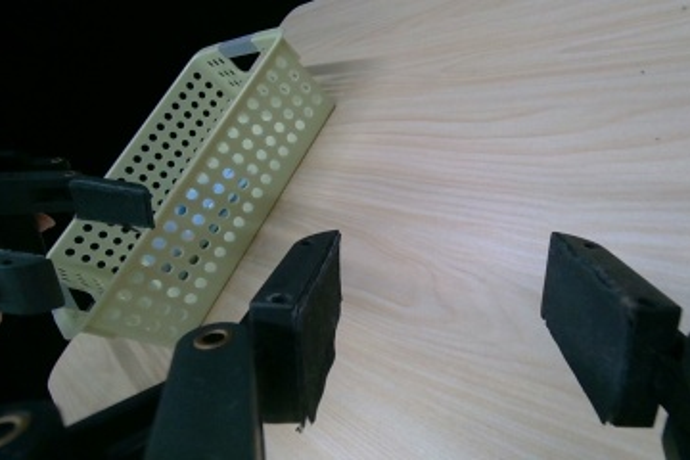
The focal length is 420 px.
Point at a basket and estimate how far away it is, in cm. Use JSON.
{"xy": [215, 152], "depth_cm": 33.4}
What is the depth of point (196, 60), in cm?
48.3
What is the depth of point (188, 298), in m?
0.345
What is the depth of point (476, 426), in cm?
18.9
